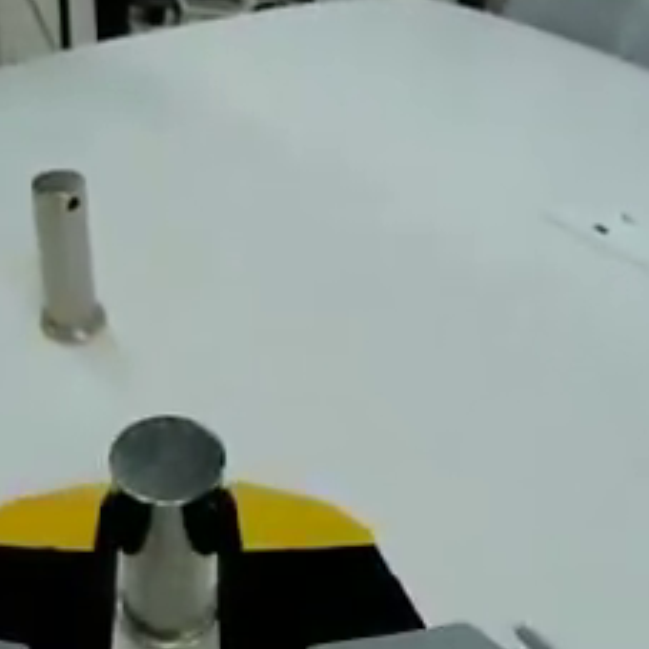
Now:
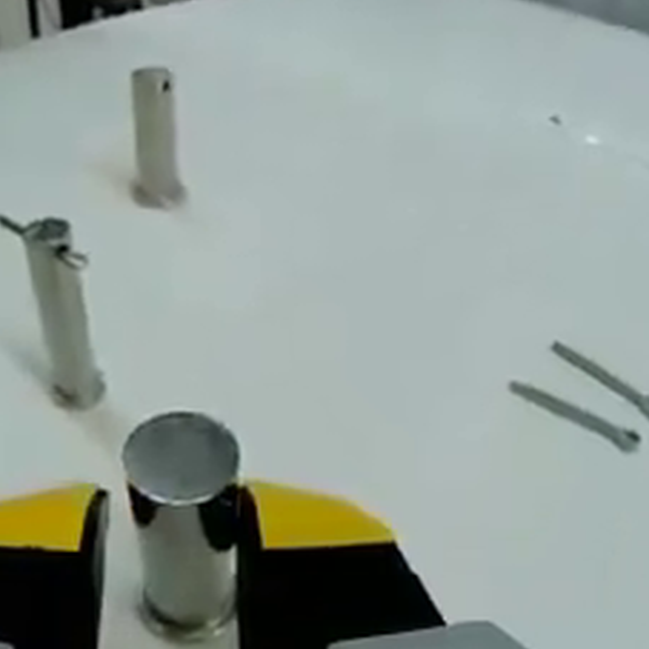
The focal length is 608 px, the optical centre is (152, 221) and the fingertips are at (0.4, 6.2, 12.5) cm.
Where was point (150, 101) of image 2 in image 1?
[56, 221]
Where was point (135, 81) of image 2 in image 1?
[39, 194]
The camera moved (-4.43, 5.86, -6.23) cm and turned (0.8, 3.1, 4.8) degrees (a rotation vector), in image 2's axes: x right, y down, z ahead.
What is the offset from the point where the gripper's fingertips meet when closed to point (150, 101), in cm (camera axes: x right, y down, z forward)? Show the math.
Match in image 1: (56, 221)
Lens distortion: small
With the camera's turn undone = (56, 221) rotated by (-0.8, -3.1, -4.8) degrees = (23, 239)
Disparity in y = 239 − 101 = 138 px
Pixels from centre = 239 − 221 = 18 px
Depth = (focal length × move down − pixels from centre × move ahead) / disparity = (608 × 5.86 − 18 × (-6.23)) / 138 = (3562.88 − (-112.14)) / 138 = 3675.02 / 138 = 26.6 cm
Right of the camera = (x − centre x) × depth / focal length = (150 − 152) × 26.6 / 608 = -0.1 cm
Down from the camera = (y − centre y) × depth / focal length = (101 − 221) × 26.6 / 608 = -5.2 cm
Offset = (right, down, depth) − fingertips = (-0.1, -5.2, 26.6) − (0.4, 6.2, 12.5) = (-0.5, -11.4, 14.1) cm
Between the fingers? no
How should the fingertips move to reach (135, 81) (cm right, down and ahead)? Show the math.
Match in image 1: (39, 194)
Lens distortion: small
With the camera's turn undone = (39, 194) rotated by (-0.8, -3.1, -4.8) degrees = (3, 213)
Disparity in x = 3 − 135 = -132 px
Pixels from centre = 3 − 152 = -149 px
Depth = (focal length × move right − pixels from centre × move ahead) / disparity = (608 × (-4.43) − (-149) × (-6.23)) / (-132) = (-2693.44 − 928.27) / (-132) = -3621.71 / (-132) = 27.4 cm
Right of the camera = (x − centre x) × depth / focal length = (135 − 152) × 27.4 / 608 = -0.8 cm
Down from the camera = (y − centre y) × depth / focal length = (81 − 221) × 27.4 / 608 = -6.3 cm
Offset = (right, down, depth) − fingertips = (-0.8, -6.3, 27.4) − (0.4, 6.2, 12.5) = (-1.2, -12.5, 14.9) cm
Between the fingers? no
